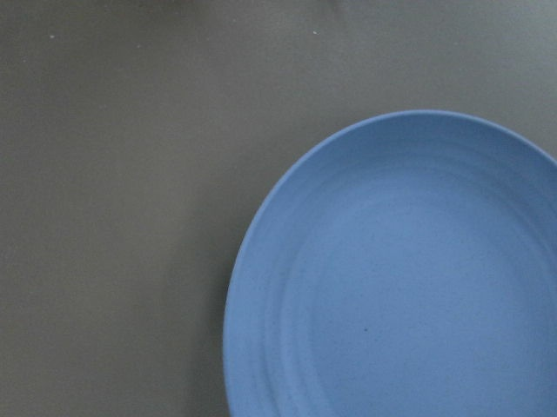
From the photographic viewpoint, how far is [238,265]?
0.171 metres

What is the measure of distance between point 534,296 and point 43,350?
24.7 cm

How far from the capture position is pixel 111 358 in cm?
17.8

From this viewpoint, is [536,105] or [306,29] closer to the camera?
[306,29]

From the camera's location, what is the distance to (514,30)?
0.267 metres

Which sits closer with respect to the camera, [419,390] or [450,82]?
[419,390]

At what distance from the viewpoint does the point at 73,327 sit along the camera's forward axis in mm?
178

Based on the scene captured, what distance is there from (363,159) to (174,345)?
12.9cm

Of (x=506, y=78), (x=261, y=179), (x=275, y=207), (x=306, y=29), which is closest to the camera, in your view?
(x=275, y=207)

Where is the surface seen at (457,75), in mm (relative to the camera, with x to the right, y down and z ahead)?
(110, -84, 250)

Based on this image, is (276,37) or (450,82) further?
(450,82)

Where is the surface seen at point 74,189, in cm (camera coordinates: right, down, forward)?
(-9.5, -1.0, 18.9)

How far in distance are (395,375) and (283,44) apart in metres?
0.185

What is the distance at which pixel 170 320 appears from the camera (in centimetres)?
18.7

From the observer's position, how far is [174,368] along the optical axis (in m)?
0.183

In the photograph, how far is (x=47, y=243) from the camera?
0.596 feet

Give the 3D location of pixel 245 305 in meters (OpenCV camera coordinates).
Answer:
(-0.015, 0.042, 0.179)

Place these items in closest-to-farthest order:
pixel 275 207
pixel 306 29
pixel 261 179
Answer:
pixel 275 207 → pixel 261 179 → pixel 306 29

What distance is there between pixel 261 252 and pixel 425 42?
6.70 inches

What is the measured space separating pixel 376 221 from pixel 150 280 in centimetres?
11.7

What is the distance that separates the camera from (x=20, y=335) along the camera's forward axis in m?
0.172

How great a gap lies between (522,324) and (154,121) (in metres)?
0.222

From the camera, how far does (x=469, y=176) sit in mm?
225
